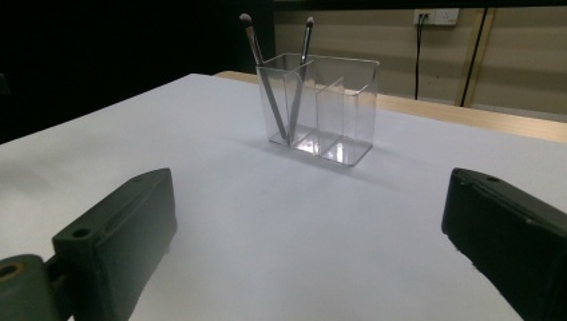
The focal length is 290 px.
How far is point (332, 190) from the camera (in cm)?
29.3
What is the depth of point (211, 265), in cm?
23.3
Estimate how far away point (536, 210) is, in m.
0.066
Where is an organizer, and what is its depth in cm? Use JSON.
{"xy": [317, 94], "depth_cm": 29.7}
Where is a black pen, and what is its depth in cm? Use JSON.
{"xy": [245, 18], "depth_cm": 31.2}
